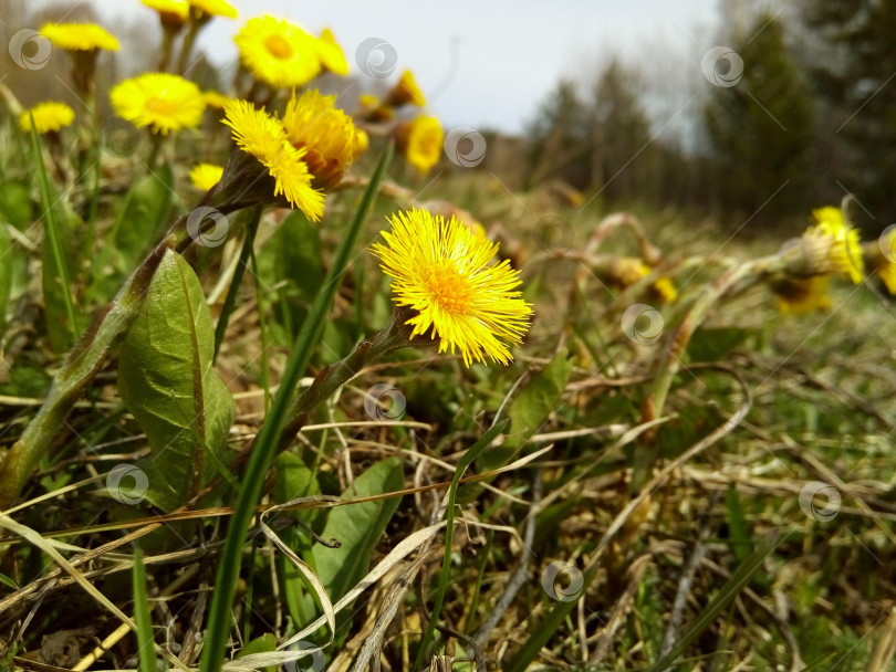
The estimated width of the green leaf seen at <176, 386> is 1.9 centimeters.
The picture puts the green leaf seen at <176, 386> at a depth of 16.9 centimeters.
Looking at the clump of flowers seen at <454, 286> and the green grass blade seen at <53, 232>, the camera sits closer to the clump of flowers.
